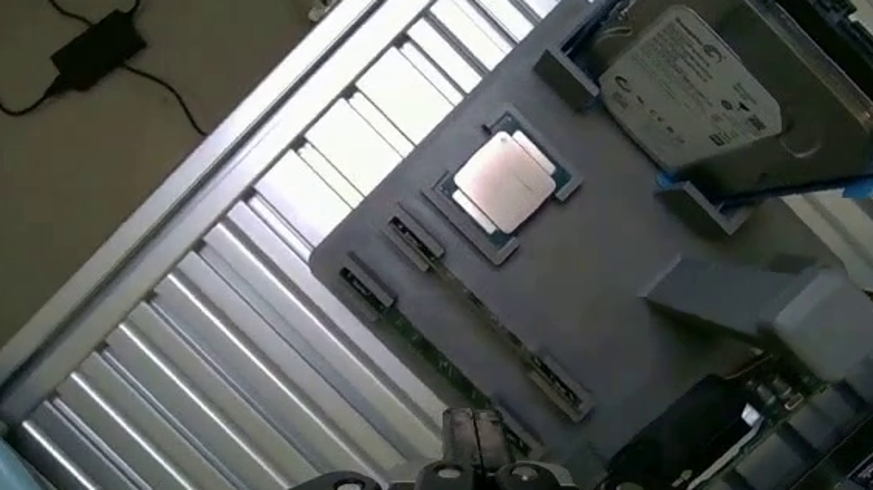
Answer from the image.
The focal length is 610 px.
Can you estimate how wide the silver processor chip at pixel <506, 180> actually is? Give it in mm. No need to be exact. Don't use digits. forty-eight millimetres
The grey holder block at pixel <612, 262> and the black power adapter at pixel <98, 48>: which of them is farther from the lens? the black power adapter
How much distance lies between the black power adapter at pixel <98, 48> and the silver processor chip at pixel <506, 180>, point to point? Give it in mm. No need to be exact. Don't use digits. one thousand one hundred fifty-one millimetres
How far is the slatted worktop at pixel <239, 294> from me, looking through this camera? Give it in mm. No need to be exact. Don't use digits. three hundred forty millimetres
